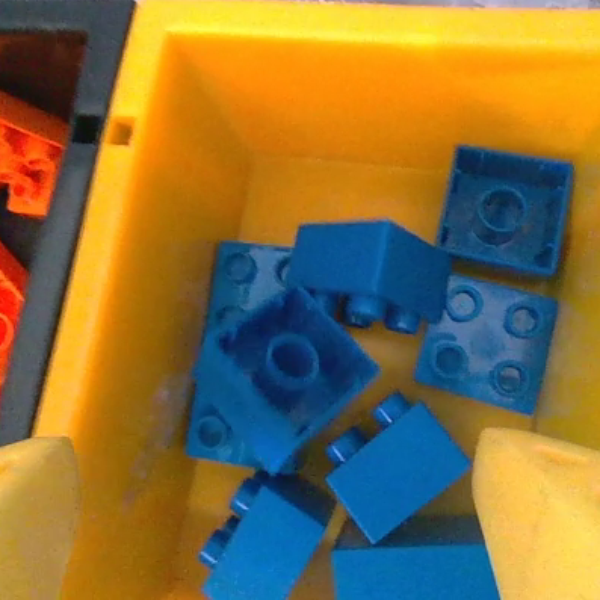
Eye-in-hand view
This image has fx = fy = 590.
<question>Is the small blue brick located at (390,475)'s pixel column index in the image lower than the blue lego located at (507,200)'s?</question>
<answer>yes</answer>
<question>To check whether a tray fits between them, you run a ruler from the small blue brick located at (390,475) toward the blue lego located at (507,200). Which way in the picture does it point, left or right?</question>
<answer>right</answer>
